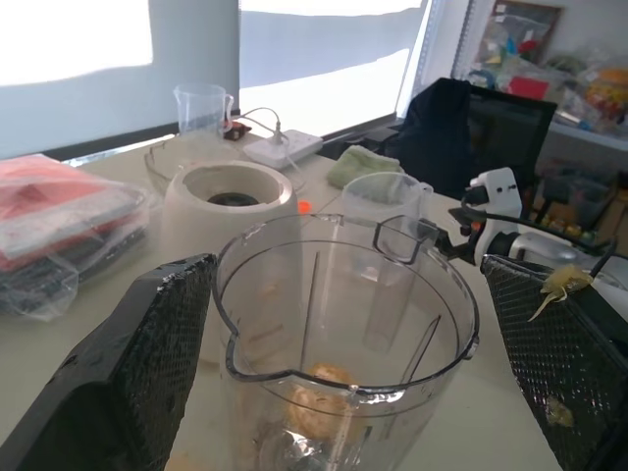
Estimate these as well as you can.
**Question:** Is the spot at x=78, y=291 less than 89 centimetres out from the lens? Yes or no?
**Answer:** Yes.

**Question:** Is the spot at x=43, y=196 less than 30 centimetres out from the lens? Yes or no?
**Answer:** No.

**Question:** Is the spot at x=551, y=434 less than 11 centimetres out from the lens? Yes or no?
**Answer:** Yes.

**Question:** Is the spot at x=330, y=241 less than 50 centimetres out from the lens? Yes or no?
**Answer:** Yes.

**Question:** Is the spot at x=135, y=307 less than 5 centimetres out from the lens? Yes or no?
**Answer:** No.

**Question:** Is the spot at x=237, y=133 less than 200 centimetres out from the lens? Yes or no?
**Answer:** Yes.

